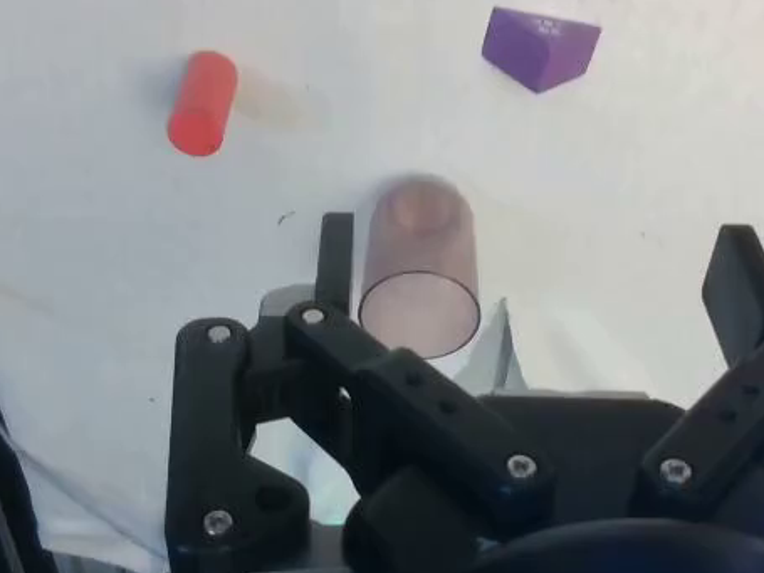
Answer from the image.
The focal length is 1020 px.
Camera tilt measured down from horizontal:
48 degrees
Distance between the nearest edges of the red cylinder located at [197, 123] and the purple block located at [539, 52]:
5.2 inches
